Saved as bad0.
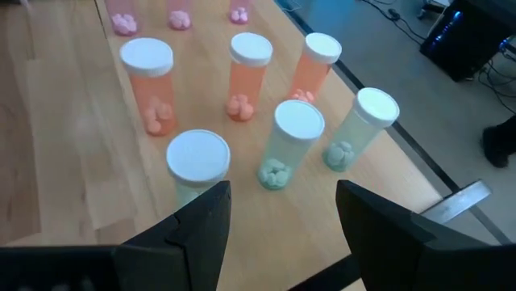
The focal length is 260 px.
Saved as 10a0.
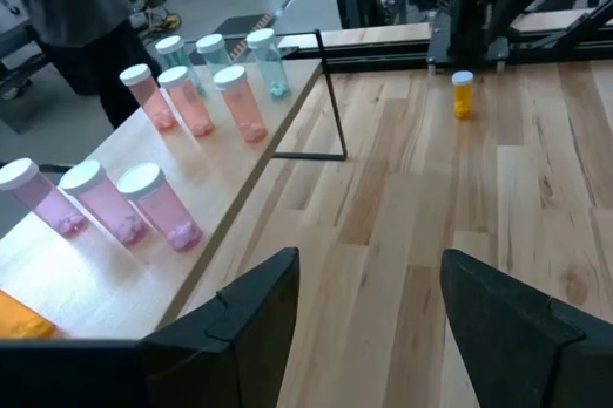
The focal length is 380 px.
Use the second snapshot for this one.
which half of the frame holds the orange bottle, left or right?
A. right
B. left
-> B
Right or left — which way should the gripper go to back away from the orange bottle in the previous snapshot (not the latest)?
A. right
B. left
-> A
